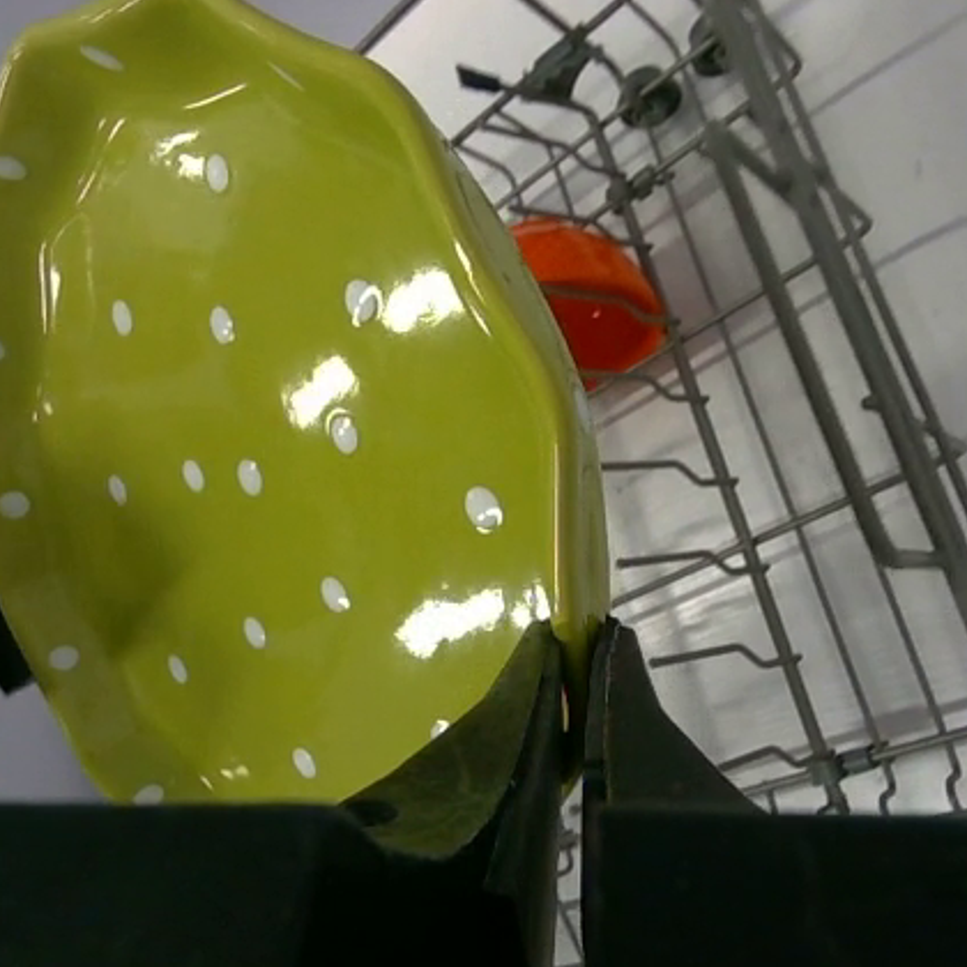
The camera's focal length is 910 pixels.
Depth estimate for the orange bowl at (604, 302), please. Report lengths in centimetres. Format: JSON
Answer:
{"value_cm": 43.8}
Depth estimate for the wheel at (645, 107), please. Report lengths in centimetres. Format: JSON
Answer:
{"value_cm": 47.3}
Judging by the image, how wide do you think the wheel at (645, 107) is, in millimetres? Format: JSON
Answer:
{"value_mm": 30}
